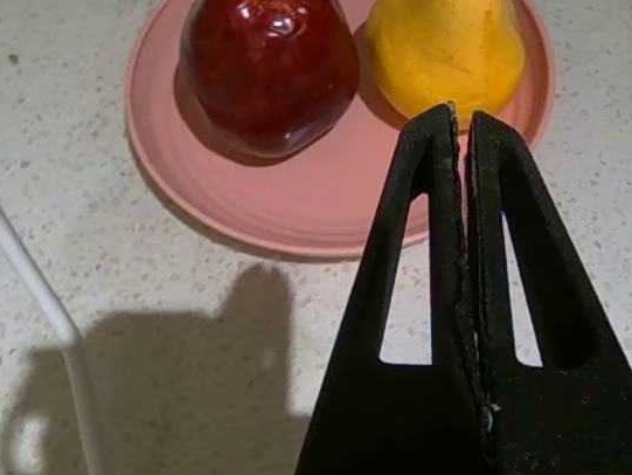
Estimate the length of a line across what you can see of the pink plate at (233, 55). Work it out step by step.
Physical span ≈ 11.1 cm
Opposite edges: (144, 28), (385, 103)
Span in pixels = sqrt((385 - 144)^2 + (103 - 28)^2) = 252 px
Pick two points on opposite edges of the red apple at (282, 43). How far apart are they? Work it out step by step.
Physical span ≈ 6.2 cm
Opposite edges: (191, 89), (343, 14)
Span in pixels = sqrt((343 - 191)^2 + (89 - 14)^2) = 169 px
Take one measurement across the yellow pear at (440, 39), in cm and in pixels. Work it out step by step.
Physical span ≈ 5.8 cm
Opposite edges: (369, 50), (517, 28)
Span in pixels = sqrt((517 - 369)^2 + (50 - 28)^2) = 150 px
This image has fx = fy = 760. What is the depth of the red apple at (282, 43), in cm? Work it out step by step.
Distance from the camera = focal length * physical span / span in pixels = 760 * 6.2 / 169 = 27.9 cm
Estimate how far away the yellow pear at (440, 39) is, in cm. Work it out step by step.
Distance from the camera = focal length * physical span / span in pixels = 760 * 5.8 / 150 = 29.4 cm
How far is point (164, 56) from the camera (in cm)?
33.2
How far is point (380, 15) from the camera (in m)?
0.30
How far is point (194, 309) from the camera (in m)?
0.28
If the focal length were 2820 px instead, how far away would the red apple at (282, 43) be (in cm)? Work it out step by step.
Distance from the camera = focal length * physical span / span in pixels = 2820 * 6.2 / 169 = 103.5 cm
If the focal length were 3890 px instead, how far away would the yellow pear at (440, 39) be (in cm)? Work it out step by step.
Distance from the camera = focal length * physical span / span in pixels = 3890 * 5.8 / 150 = 150.4 cm
